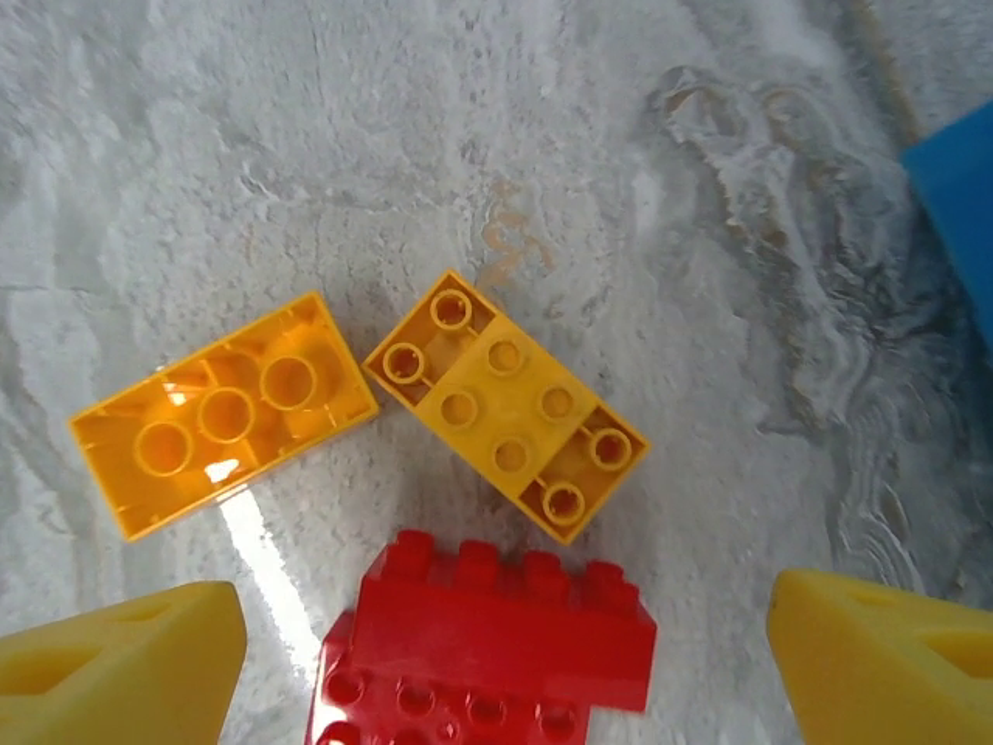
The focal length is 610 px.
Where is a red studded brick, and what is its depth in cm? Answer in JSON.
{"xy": [487, 637], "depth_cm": 12.6}
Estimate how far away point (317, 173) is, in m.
0.161
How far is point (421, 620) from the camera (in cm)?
12.6
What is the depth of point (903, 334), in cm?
16.2
